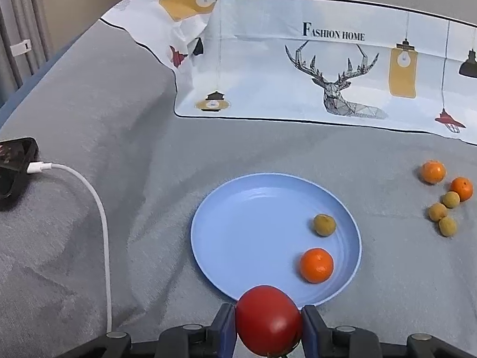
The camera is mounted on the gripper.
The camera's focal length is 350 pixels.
Q: Depth of the orange at <315, 265> from the viewer? In inches, please. Digits only.
A: 14.4
Q: The red tomato at <268, 320> — how wide is it in reality? In inches, please. Digits only.
A: 1.0
Q: How far should the jaws open to grab the orange at <315, 265>? In inches, please. Digits only.
A: 1.5
Q: Give me the direct distance from the blue plate at <252, 231> to the orange at <315, 265>. In inches, please. Digits only.
A: 3.6
